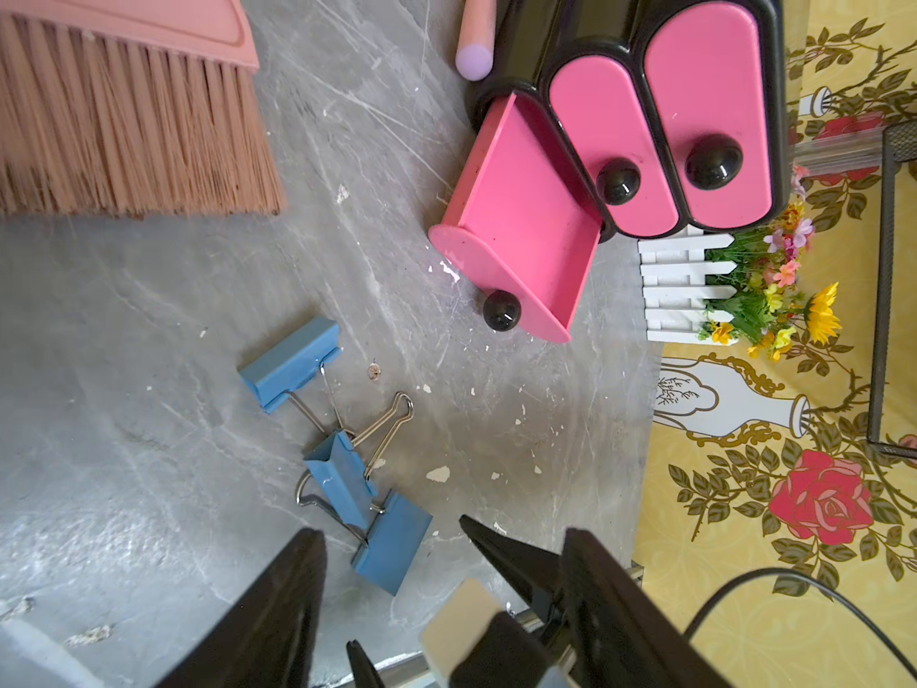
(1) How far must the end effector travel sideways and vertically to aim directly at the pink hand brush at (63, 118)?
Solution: Move 0.133 metres to the left and 0.090 metres up to align with the pink hand brush at (63, 118).
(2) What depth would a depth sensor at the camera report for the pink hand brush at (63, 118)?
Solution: Maybe 0.136 metres.
